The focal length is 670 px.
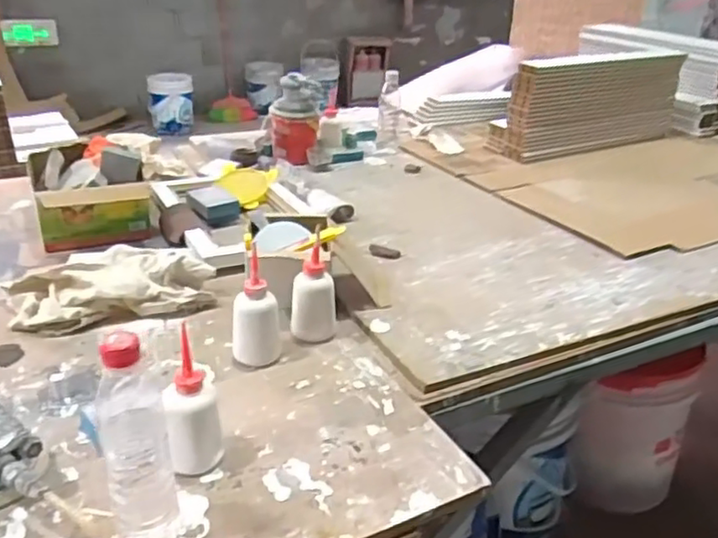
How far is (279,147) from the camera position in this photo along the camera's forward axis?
162.0 centimetres

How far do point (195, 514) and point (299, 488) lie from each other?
0.352ft

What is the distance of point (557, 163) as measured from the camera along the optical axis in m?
1.71

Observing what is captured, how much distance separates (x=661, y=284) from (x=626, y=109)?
818 mm

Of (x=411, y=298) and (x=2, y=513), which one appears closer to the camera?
(x=2, y=513)

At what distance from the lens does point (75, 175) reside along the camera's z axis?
4.147 feet

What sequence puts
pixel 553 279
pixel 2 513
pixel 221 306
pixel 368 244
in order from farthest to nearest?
1. pixel 368 244
2. pixel 553 279
3. pixel 221 306
4. pixel 2 513

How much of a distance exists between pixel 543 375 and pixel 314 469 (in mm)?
414

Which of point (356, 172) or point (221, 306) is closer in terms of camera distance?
point (221, 306)

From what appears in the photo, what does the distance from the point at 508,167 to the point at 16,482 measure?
137.6cm

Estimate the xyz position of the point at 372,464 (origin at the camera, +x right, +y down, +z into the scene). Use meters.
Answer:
(0.015, 0.216, 0.739)

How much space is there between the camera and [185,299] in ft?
3.27

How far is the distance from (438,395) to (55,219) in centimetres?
73.1

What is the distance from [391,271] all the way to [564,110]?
793 mm

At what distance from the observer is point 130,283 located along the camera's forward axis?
97.2cm

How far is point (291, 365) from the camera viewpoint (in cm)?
90.1

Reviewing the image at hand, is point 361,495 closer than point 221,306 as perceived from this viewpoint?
Yes

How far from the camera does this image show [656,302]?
1123mm

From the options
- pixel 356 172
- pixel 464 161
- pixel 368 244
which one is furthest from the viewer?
pixel 464 161

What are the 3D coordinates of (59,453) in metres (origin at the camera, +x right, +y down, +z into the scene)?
(-0.333, 0.206, 0.745)

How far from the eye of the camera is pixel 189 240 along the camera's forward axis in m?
1.15

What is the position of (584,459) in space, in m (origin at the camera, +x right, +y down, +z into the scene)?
(0.481, 0.408, 1.431)

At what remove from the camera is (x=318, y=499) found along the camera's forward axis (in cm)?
69.2
